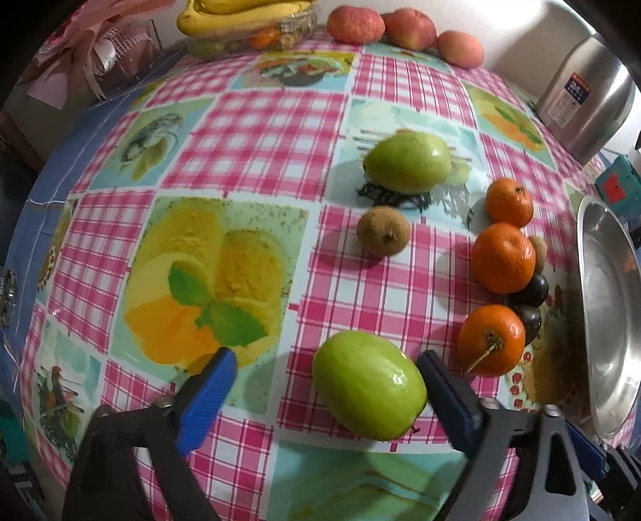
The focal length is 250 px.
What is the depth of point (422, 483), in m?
0.095
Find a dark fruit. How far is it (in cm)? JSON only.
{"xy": [535, 293], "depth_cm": 10.6}
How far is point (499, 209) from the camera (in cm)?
12.3
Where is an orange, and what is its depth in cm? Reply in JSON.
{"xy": [504, 255], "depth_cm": 10.1}
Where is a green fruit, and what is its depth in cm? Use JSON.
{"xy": [368, 384], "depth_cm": 8.0}
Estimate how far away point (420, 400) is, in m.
0.083
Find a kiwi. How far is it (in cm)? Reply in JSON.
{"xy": [383, 232], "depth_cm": 11.2}
